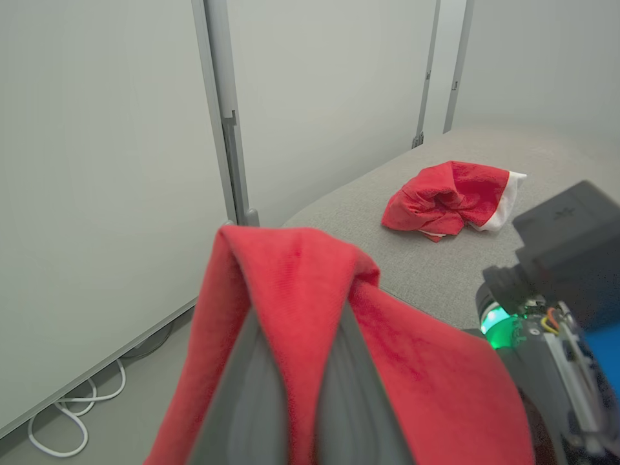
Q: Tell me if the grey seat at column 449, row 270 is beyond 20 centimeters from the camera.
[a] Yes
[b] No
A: a
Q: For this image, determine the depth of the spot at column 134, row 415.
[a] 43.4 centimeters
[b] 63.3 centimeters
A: b
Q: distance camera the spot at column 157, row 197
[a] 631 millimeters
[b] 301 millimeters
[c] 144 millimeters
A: a
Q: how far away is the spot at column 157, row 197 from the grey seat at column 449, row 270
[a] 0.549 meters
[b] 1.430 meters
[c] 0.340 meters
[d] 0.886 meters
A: a
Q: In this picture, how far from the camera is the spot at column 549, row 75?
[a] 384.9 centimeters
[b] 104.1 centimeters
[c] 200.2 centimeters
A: b
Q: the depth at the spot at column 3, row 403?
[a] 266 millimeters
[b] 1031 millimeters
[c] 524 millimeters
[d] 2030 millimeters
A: c
